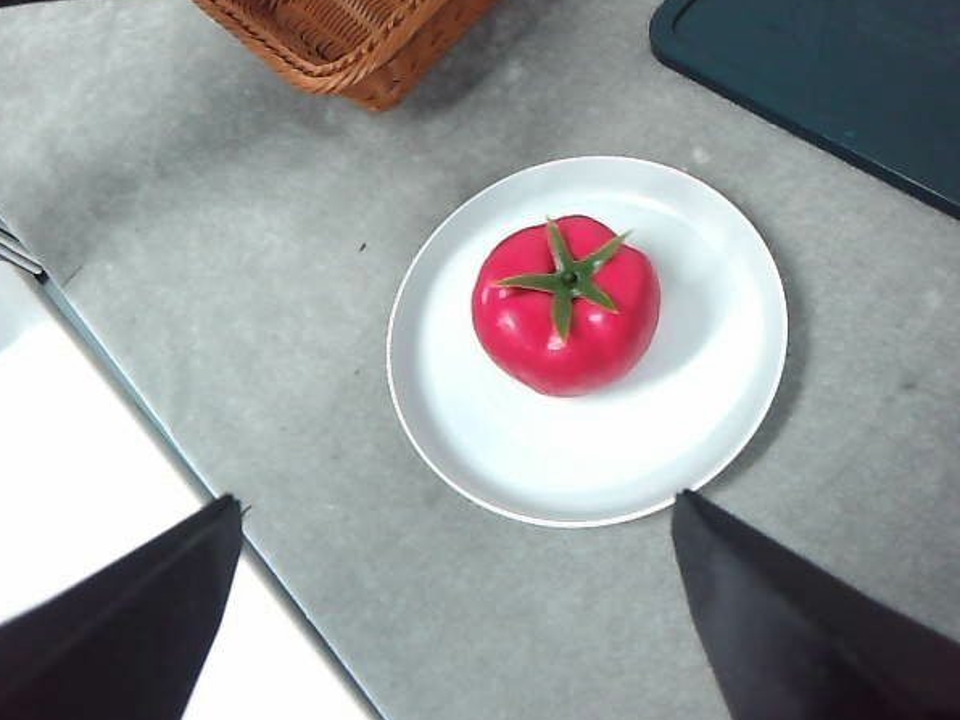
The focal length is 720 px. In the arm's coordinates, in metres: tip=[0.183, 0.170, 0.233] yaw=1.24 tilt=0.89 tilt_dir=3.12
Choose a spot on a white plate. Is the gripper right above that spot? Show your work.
White plate: at (603, 456)
Going straight down, the gripper lands at: (632, 631)
Offset right in the picture: about -0.004 m
Offset up in the picture: about 0.073 m
Picture right, in the arm's axes = (cos(yaw), sin(yaw)) = (cos(1.24), sin(1.24)) = (0.325, 0.946)
Picture up, in the arm's axes = (-sin(yaw), cos(yaw)) = (-0.946, 0.325)
Move = offset right * picture right + offset up * picture up = -0.004 * (0.325, 0.946) + 0.073 * (-0.946, 0.325) = (-0.070, 0.020) m
Goal = tip + move = (0.183, 0.170) + (-0.070, 0.020) = (0.113, 0.190) m
Distance to move = sqrt((-0.070)^2 + 0.020^2) = 0.073 m
Lined up (within 0.02 m)? 0.073 >= 0.02, so no
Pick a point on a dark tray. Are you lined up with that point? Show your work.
Dark tray: at (840, 49)
Going straight down, the gripper lands at: (632, 631)
Offset right in the picture: about 0.130 m
Offset up in the picture: about 0.266 m
Picture right, in the arm's axes = (cos(yaw), sin(yaw)) = (cos(1.24), sin(1.24)) = (0.325, 0.946)
Picture up, in the arm's axes = (-sin(yaw), cos(yaw)) = (-0.946, 0.325)
Move = offset right * picture right + offset up * picture up = 0.130 * (0.325, 0.946) + 0.266 * (-0.946, 0.325) = (-0.209, 0.209) m
Goal = tip + move = (0.183, 0.170) + (-0.209, 0.209) = (-0.026, 0.379) m
Distance to move = sqrt((-0.209)^2 + 0.209^2) = 0.296 m
Lined up (within 0.02 m)? 0.296 >= 0.02, so no
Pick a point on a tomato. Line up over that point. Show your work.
Tomato: at (564, 295)
Going straight down, the gripper lands at: (632, 631)
Offset right in the picture: about -0.006 m
Offset up in the picture: about 0.121 m
Picture right, in the arm's axes = (cos(yaw), sin(yaw)) = (cos(1.24), sin(1.24)) = (0.325, 0.946)
Picture up, in the arm's axes = (-sin(yaw), cos(yaw)) = (-0.946, 0.325)
Move = offset right * picture right + offset up * picture up = -0.006 * (0.325, 0.946) + 0.121 * (-0.946, 0.325) = (-0.116, 0.034) m
Goal = tip + move = (0.183, 0.170) + (-0.116, 0.034) = (0.067, 0.204) m
Distance to move = sqrt((-0.116)^2 + 0.034^2) = 0.121 m
Lined up to begin with (within 0.02 m)? 0.121 >= 0.02, so no
